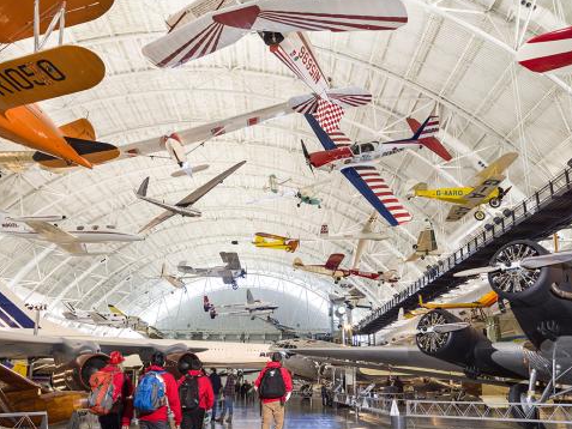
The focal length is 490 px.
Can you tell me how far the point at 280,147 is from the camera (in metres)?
35.2

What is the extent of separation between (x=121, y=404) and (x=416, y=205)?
3177 centimetres

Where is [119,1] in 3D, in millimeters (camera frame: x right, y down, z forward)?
(-7676, -9734, 22829)

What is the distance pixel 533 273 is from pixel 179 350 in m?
13.2

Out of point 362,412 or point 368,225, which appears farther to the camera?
point 368,225

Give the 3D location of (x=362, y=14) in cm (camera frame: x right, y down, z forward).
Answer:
(124, -323, 816)

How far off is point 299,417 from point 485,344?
7.53 metres

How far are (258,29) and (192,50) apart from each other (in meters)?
1.35

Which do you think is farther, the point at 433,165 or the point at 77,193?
the point at 77,193

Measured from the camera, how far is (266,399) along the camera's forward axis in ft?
26.3

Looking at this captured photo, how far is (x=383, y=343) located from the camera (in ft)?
158

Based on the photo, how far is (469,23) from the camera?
19615 mm

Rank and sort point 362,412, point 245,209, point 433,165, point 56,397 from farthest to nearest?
1. point 245,209
2. point 433,165
3. point 362,412
4. point 56,397

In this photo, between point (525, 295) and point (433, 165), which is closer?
point (525, 295)

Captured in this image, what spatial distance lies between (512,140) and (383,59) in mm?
7774

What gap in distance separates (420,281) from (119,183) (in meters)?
24.6

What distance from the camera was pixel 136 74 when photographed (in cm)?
2714

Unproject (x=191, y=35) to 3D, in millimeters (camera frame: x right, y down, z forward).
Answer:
(-1754, -3286, 9159)

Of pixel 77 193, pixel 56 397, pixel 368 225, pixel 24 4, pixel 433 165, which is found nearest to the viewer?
pixel 24 4

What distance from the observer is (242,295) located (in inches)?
2986

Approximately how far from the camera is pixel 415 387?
32201 mm

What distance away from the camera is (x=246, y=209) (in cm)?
4818

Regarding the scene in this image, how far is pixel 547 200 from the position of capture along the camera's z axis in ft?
64.8
